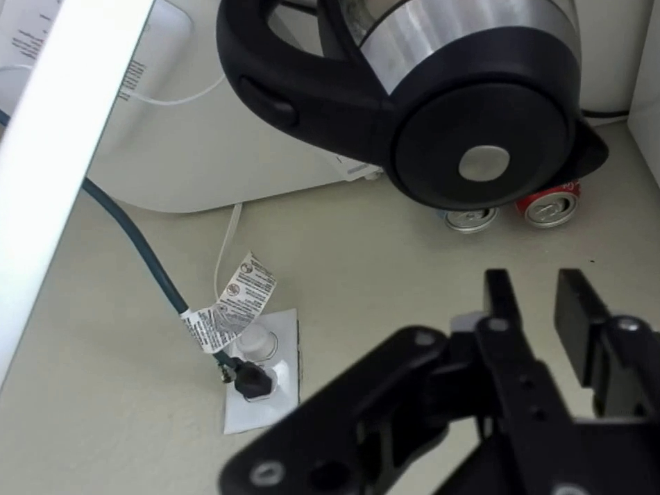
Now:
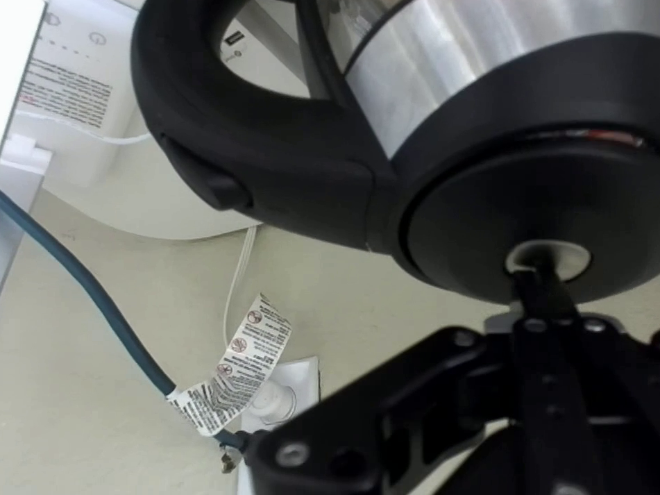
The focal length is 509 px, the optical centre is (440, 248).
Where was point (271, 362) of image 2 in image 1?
[259, 305]
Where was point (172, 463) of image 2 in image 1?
[164, 396]
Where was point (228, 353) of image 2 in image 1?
[224, 296]
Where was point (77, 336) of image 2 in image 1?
[70, 295]
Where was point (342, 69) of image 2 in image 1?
[358, 43]
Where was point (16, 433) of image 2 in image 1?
[10, 378]
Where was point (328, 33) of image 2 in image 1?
[347, 24]
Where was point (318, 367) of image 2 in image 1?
[297, 317]
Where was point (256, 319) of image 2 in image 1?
[248, 269]
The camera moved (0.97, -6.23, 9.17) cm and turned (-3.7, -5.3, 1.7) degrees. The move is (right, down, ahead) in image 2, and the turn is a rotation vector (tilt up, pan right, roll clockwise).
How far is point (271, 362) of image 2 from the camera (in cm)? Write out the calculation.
Match in image 1: (259, 305)
Lens distortion: small
Without the rotation = (259, 305) rotated by (3.7, 5.3, -1.7) degrees = (313, 275)
Parallax in y = 275 - 362 = -87 px
Pixels from centre = 275 - 248 = 27 px
Depth = (focal length * move down - pixels from centre * move ahead) / parallax = (509 * (-6.23) - 27 * 9.17) / (-87) = (-3171.07 - 247.59) / (-87) = -3418.66 / (-87) = 39.3 cm
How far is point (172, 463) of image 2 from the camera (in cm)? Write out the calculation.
Match in image 1: (164, 396)
Lens distortion: small
Without the rotation = (164, 396) rotated by (3.7, 5.3, -1.7) degrees = (230, 362)
Parallax in y = 362 - 463 = -101 px
Pixels from centre = 362 - 248 = 114 px
Depth = (focal length * move down - pixels from centre * move ahead) / parallax = (509 * (-6.23) - 114 * 9.17) / (-101) = (-3171.07 - 1045.38) / (-101) = -4216.45 / (-101) = 41.7 cm
